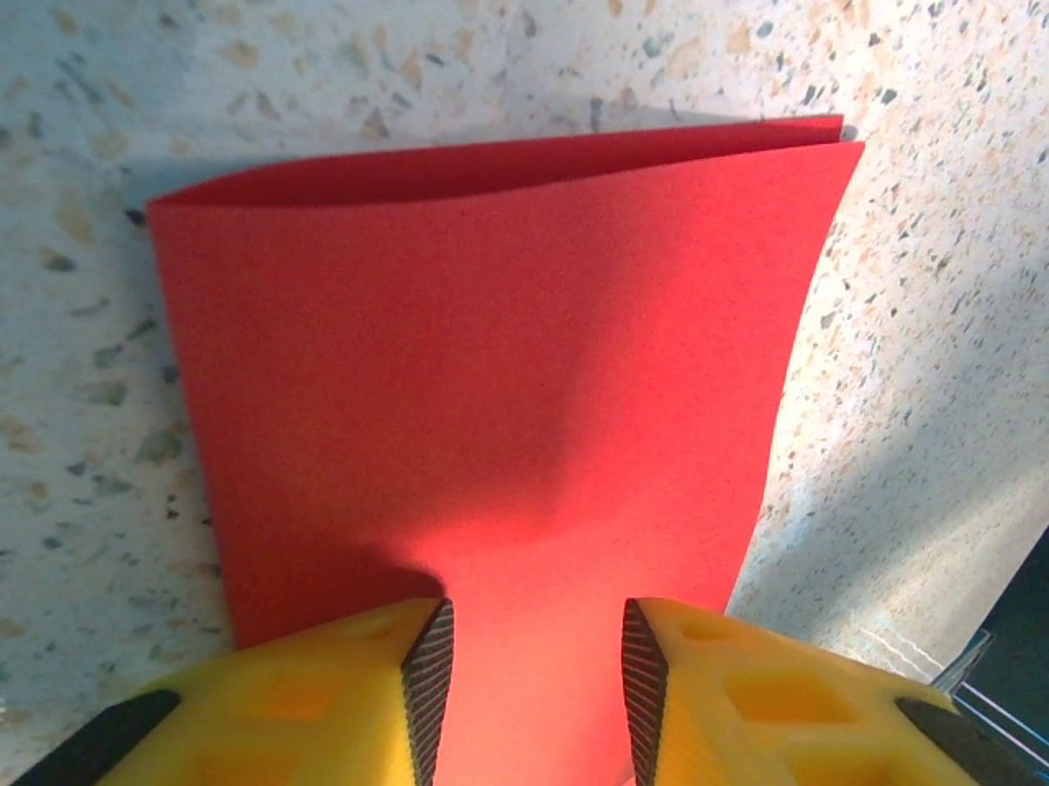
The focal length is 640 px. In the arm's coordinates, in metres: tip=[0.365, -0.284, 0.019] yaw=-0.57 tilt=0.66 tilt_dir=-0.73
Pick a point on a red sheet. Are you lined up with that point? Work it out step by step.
Red sheet: at (482, 372)
Spot straight below the gripper: (510, 600)
Error right in the picture: about -0.003 m
Error up in the picture: about 0.042 m
Picture right, in the arm's axes = (cos(yaw), sin(yaw)) = (cos(-0.57), sin(-0.57)) = (0.842, -0.540)
Picture up, in the arm's axes = (-sin(yaw), cos(yaw)) = (0.540, 0.842)
Move = error right * picture right + error up * picture up = -0.003 * (0.842, -0.540) + 0.042 * (0.540, 0.842) = (0.020, 0.037) m
Target = tip + move = (0.365, -0.284) + (0.020, 0.037) = (0.385, -0.247) m
Length of the move = sqrt(0.020^2 + 0.037^2) = 0.042 m
Lined up (within 0.02 m)? 0.042 >= 0.02, so no
